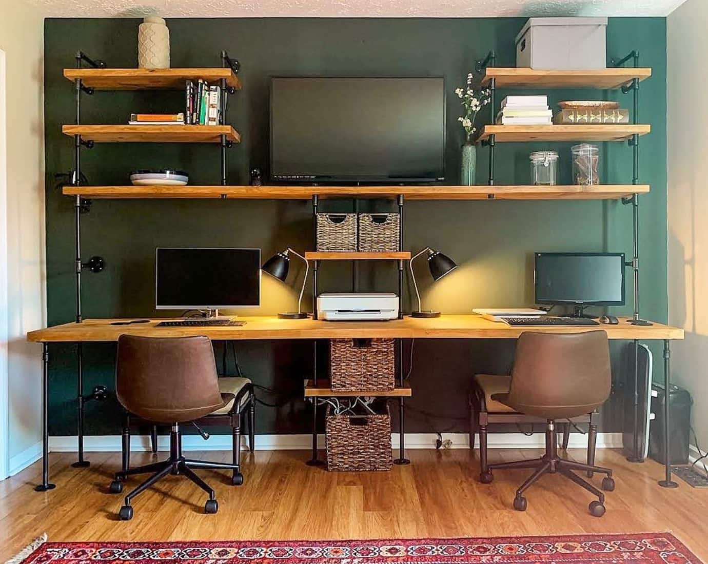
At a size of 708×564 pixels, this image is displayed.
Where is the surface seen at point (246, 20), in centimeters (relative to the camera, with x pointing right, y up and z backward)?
(-63, 152, -338)

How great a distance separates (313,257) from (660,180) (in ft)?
6.86

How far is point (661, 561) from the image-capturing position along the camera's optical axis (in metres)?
2.12

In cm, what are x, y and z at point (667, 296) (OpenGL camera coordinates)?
(183, -9, -340)

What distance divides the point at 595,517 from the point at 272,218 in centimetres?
225

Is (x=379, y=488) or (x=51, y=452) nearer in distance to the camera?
(x=379, y=488)

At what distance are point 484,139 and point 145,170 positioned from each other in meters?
1.85

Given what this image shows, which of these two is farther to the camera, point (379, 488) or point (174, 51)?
point (174, 51)

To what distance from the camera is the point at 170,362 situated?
250cm

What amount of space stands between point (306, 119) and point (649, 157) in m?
2.02

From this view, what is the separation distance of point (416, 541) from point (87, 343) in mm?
2229

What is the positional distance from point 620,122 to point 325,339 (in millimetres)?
1997

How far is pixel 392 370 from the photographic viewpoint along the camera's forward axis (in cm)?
298

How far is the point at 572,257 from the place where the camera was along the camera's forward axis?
3.26 meters

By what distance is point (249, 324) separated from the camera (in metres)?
3.03

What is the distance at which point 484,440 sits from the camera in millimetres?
2881

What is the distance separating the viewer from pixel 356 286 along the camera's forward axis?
3432mm

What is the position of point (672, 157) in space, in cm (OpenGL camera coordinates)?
(184, 72, -336)

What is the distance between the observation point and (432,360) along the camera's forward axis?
136 inches

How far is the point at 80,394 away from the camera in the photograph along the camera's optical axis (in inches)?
127
